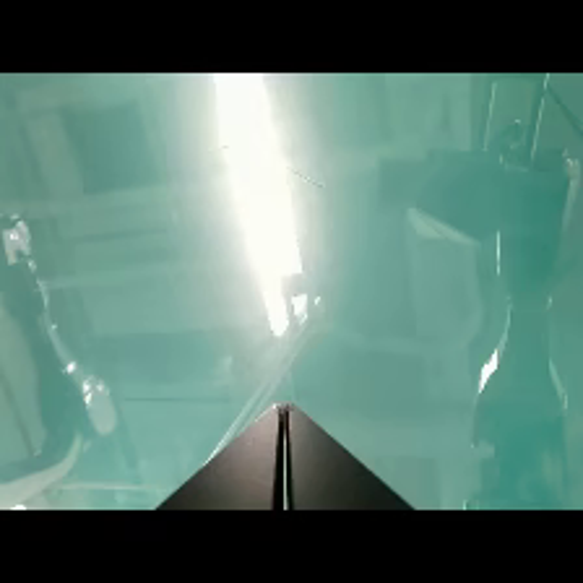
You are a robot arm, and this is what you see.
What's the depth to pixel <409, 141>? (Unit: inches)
About 10.0 inches from the camera.
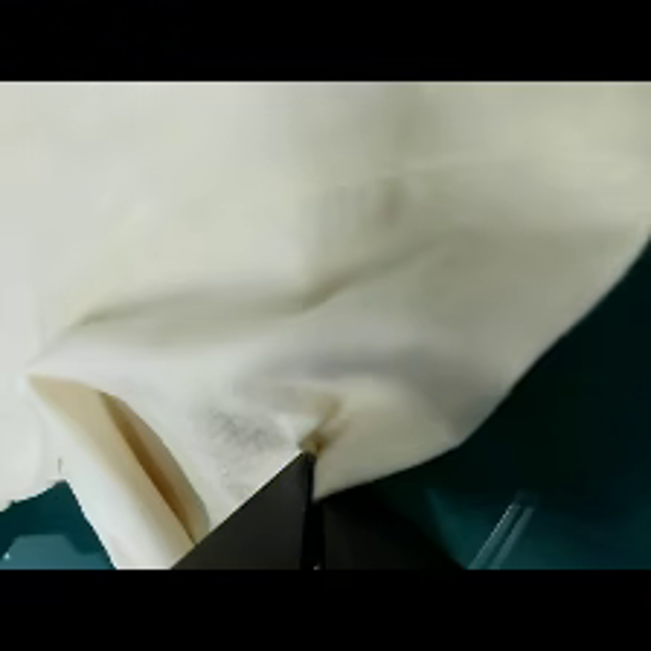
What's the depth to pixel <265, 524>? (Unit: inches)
About 4.8 inches from the camera.
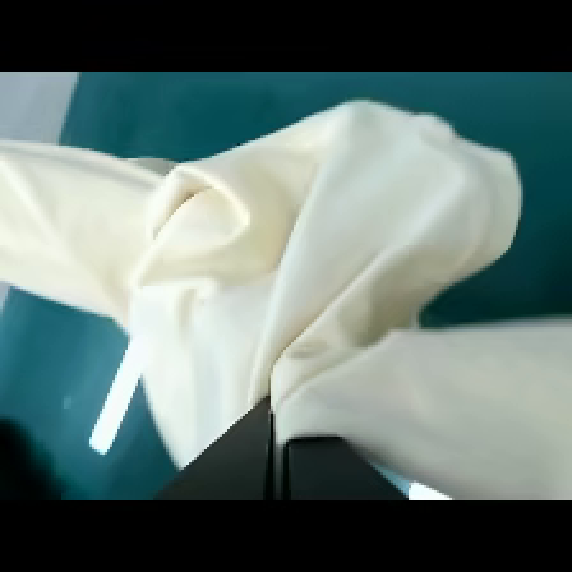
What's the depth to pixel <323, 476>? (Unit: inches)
About 4.6 inches from the camera.
